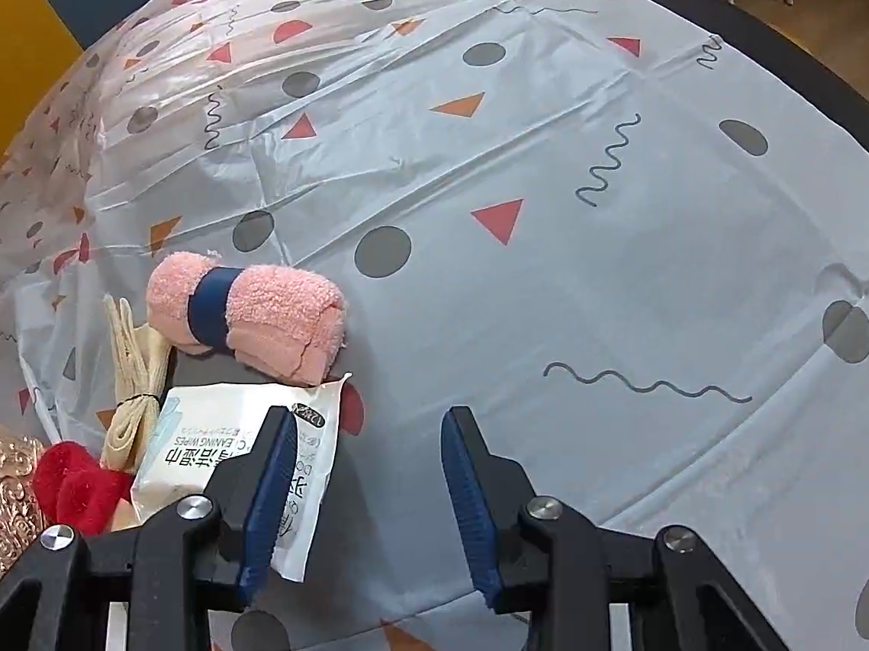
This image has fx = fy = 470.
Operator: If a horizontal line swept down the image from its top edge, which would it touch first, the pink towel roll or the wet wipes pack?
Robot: the pink towel roll
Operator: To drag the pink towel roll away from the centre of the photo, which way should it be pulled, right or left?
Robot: left
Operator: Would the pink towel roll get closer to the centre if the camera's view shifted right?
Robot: no
